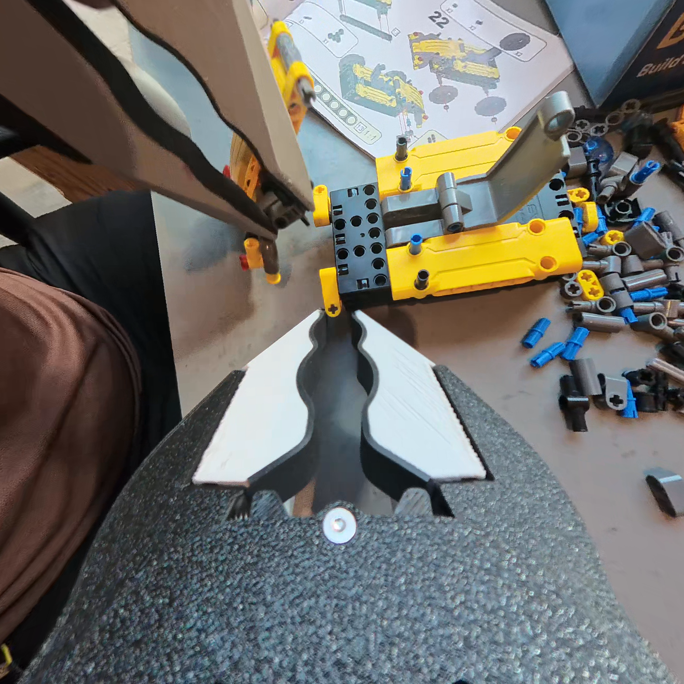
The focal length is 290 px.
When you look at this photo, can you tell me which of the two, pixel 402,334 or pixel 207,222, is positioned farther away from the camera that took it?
pixel 207,222
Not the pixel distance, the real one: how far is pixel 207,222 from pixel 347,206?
9.9 centimetres
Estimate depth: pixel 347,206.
14.1 centimetres
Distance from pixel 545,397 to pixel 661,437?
4.5 centimetres
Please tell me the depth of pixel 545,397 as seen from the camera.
13.1 centimetres
